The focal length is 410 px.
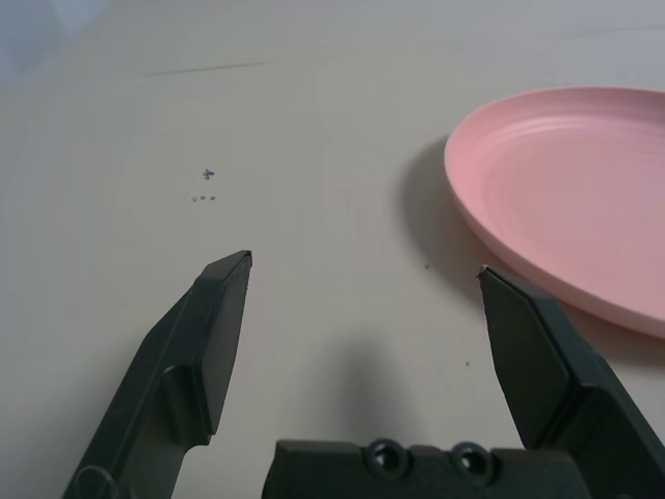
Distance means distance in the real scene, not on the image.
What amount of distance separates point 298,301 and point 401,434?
78 millimetres

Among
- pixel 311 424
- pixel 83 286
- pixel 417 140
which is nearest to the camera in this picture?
pixel 311 424

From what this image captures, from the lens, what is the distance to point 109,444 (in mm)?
64

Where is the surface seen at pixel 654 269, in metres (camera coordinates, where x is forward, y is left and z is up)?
(0.199, -0.157, -0.009)

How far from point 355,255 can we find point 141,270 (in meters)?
0.118

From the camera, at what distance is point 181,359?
0.258 ft

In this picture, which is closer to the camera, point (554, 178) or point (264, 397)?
point (264, 397)

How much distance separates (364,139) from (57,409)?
0.778 ft

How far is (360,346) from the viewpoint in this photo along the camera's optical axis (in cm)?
18.5

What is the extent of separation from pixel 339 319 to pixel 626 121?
0.778ft

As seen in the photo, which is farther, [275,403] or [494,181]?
[494,181]

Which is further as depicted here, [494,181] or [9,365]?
[494,181]

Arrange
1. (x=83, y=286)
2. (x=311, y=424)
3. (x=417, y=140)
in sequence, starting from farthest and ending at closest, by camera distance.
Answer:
(x=417, y=140) > (x=83, y=286) > (x=311, y=424)

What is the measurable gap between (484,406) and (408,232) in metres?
0.101

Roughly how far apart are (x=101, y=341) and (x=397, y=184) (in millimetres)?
186

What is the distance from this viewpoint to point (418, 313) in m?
0.194

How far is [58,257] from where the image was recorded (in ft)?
0.779

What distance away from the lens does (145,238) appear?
0.796 ft

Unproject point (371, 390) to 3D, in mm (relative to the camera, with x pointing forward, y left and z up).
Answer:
(171, -16, -58)

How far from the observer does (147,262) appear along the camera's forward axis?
0.752 ft

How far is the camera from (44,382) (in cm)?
18.4

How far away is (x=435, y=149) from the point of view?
0.281 meters

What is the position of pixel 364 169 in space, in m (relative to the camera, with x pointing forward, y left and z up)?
(0.272, -0.021, 0.054)
